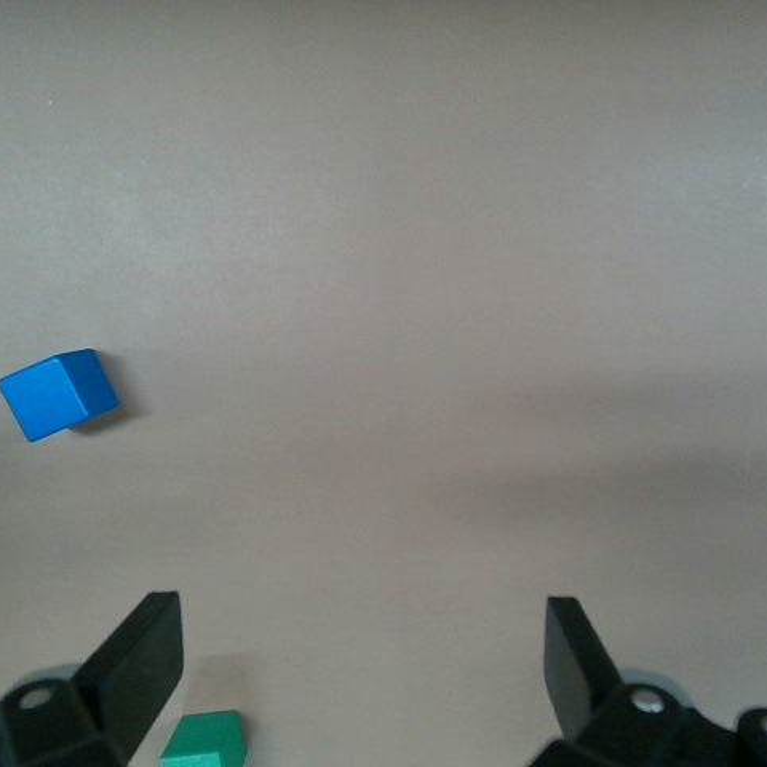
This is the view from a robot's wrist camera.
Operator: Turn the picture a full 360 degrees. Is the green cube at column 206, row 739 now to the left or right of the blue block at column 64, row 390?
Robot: right
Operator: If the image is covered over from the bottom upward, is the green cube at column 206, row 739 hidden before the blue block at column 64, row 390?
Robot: yes
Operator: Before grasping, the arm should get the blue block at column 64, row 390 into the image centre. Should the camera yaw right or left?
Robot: left
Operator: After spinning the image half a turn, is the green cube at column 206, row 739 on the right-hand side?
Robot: yes
